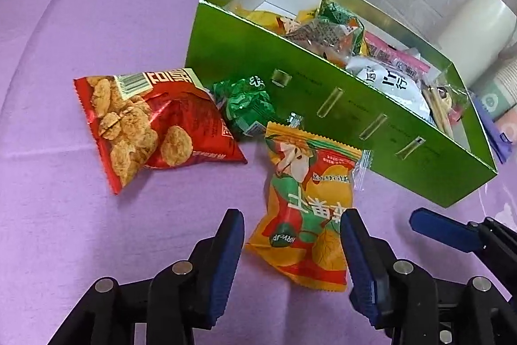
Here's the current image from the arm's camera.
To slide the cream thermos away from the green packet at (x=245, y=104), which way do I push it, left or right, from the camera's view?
right

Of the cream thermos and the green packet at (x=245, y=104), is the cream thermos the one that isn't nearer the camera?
yes

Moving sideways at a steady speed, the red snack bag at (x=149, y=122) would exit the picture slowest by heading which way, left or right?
right

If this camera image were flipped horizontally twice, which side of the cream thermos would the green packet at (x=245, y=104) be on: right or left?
left

